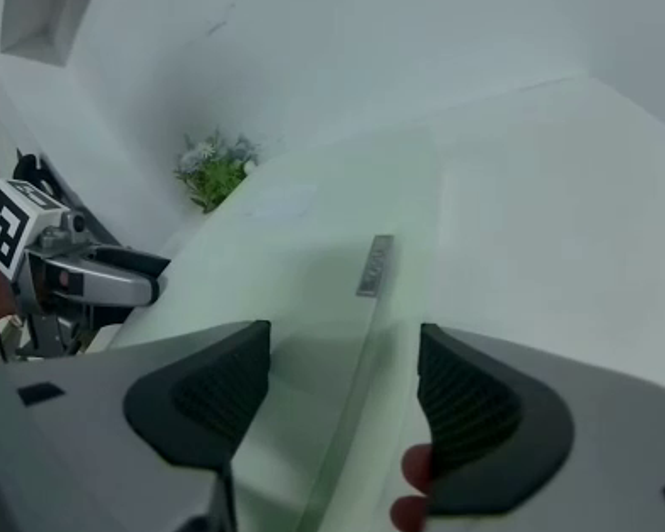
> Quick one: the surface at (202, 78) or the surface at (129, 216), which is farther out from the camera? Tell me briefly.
Looks like the surface at (129, 216).
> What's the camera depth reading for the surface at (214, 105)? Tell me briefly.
I'd say 0.419m.
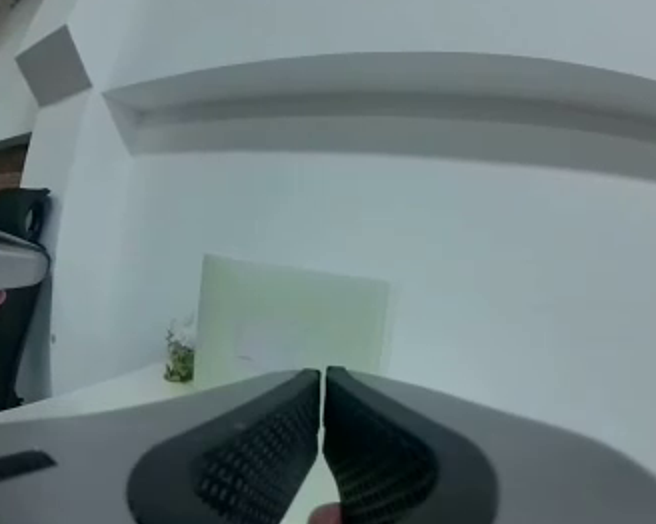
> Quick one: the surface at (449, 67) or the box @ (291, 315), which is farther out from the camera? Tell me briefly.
Looks like the surface at (449, 67).
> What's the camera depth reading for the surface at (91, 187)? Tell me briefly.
I'd say 0.737m.
